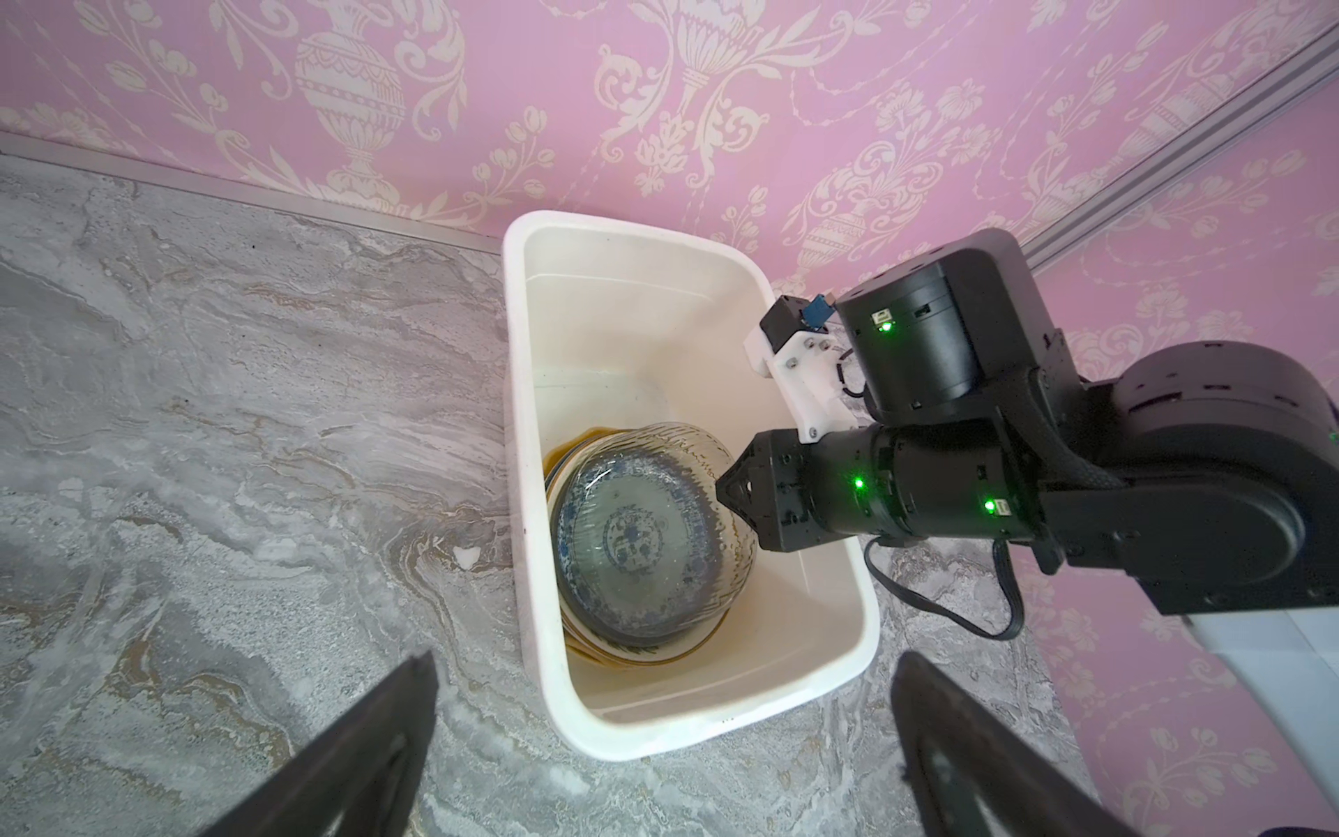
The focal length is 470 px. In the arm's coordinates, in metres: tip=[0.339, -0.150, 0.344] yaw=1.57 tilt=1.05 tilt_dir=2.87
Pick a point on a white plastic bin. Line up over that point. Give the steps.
White plastic bin: at (634, 306)
Where the gripper would land: (471, 697)
Offset right in the image ≈ 0.079 m
Offset up in the image ≈ 0.300 m
Image right, in the arm's axes = (cos(yaw), sin(yaw)) = (cos(1.57), sin(1.57)) = (0.001, 1.000)
Image up, in the arm's axes = (-sin(yaw), cos(yaw)) = (-1.000, 0.001)
Move = offset right * image right + offset up * image up = 0.079 * (0.001, 1.000) + 0.300 * (-1.000, 0.001) = (-0.300, 0.079) m
New position = tip + move = (0.339, -0.150) + (-0.300, 0.079) = (0.039, -0.071) m
Distance to move = sqrt((-0.300)^2 + 0.079^2) = 0.310 m
Already lined up (within 0.02 m)? 0.310 >= 0.02, so no
